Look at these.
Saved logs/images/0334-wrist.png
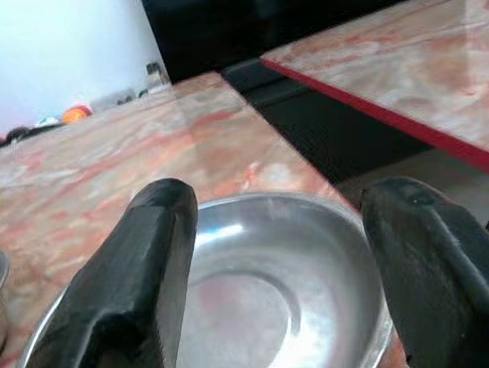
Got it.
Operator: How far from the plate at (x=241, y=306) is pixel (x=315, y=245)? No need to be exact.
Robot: 5 cm
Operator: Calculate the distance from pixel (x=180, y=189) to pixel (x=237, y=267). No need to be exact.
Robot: 16 cm
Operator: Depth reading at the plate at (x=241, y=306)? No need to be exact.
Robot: 21 cm
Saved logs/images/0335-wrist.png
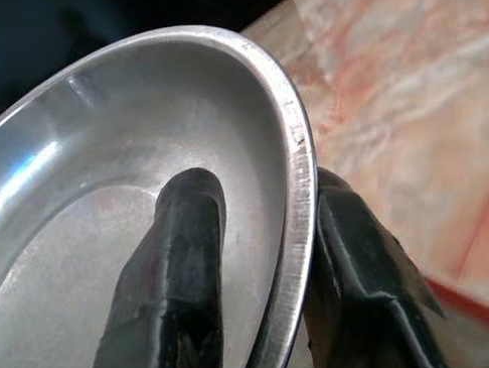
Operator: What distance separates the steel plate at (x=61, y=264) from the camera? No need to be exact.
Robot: 16 cm
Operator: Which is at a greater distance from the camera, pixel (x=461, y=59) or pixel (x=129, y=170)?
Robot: Pixel (x=461, y=59)
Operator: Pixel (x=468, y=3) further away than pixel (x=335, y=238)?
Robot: Yes
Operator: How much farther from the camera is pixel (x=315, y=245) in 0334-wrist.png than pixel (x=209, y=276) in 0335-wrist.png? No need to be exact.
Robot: 16 cm
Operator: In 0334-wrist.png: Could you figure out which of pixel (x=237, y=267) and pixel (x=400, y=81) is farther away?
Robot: Pixel (x=400, y=81)
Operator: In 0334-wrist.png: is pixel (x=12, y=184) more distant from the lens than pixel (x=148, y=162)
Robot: Yes
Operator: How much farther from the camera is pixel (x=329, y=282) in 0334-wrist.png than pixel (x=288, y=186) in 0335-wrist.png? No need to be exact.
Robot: 13 cm
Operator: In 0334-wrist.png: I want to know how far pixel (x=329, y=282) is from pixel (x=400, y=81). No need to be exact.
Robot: 36 cm
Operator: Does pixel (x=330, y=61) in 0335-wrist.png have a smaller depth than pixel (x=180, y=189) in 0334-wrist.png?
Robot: No
